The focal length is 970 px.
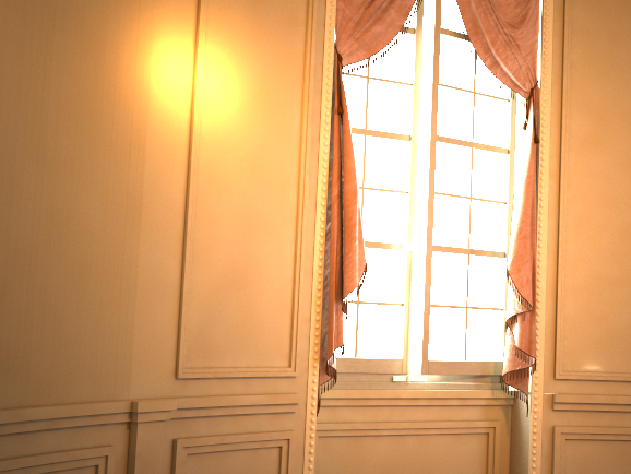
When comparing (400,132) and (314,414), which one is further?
(400,132)

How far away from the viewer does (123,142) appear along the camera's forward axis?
13.7 ft

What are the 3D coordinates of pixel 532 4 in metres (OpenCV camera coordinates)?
(1.25, -1.35, 5.52)

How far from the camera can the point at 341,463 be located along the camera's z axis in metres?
5.21

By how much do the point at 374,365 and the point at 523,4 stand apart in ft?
7.35

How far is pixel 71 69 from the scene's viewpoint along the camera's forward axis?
394 cm

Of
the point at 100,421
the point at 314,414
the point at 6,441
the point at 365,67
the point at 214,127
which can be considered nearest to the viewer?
the point at 6,441

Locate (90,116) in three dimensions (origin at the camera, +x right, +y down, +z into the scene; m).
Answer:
(-0.90, -0.49, 4.03)

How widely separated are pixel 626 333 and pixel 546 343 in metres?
0.49

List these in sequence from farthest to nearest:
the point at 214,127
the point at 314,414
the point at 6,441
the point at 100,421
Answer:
the point at 314,414, the point at 214,127, the point at 100,421, the point at 6,441

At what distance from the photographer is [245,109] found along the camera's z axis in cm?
469

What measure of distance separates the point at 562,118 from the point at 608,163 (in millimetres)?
382

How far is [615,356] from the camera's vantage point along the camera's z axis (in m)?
5.44

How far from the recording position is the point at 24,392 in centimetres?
374

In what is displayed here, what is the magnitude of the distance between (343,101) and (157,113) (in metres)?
1.09

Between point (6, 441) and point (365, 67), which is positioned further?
point (365, 67)

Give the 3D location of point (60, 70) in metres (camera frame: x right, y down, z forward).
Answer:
(-0.99, -0.65, 3.89)

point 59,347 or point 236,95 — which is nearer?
point 59,347

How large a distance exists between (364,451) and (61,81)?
256 centimetres

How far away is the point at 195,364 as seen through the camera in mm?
4454

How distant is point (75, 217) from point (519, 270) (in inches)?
98.3

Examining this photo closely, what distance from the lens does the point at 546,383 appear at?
539 cm

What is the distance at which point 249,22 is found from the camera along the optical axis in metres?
4.73
